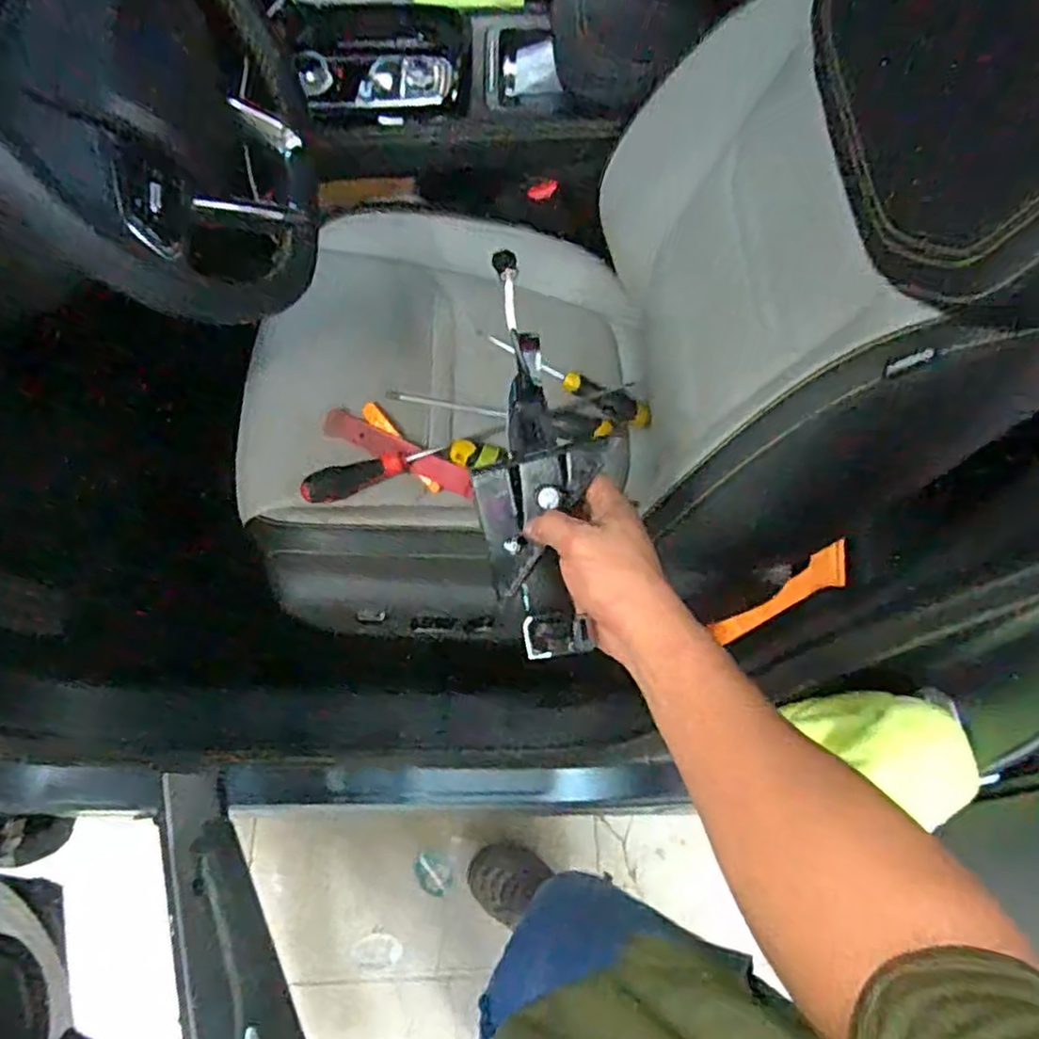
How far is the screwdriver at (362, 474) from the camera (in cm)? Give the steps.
Opposite edges: (300, 488), (439, 453)
Actual span across the line of sight ≈ 15.6 cm
Span in pixels = √((439 - 300)² + (488 - 453)²) = 143 px
Focal length ≈ 720 px
Depth = focal length × actual span / span in pixels = 720 × 15.6 / 143 = 78.5 cm
